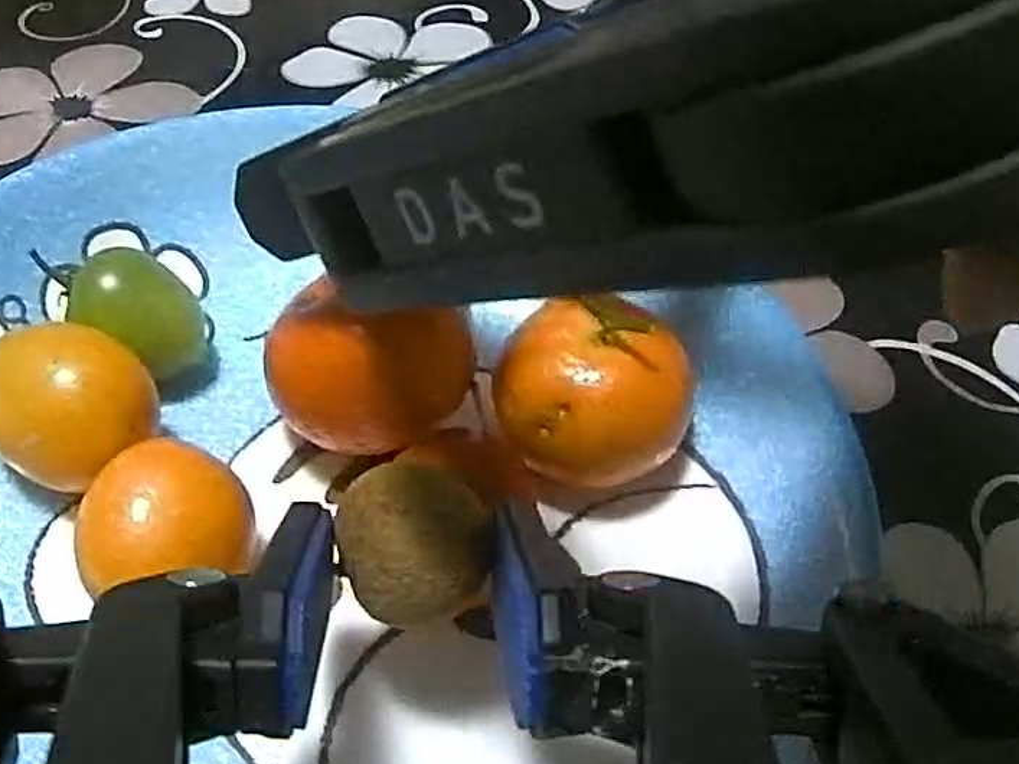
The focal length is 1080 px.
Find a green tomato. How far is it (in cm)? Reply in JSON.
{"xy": [136, 310], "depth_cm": 21.5}
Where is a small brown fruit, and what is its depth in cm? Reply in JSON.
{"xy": [412, 539], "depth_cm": 14.6}
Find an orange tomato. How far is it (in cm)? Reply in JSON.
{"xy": [166, 516], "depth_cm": 17.1}
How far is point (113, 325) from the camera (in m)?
0.212
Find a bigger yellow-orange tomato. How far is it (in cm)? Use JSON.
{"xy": [64, 402], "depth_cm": 18.9}
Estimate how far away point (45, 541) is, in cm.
19.5
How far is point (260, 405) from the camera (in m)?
0.226
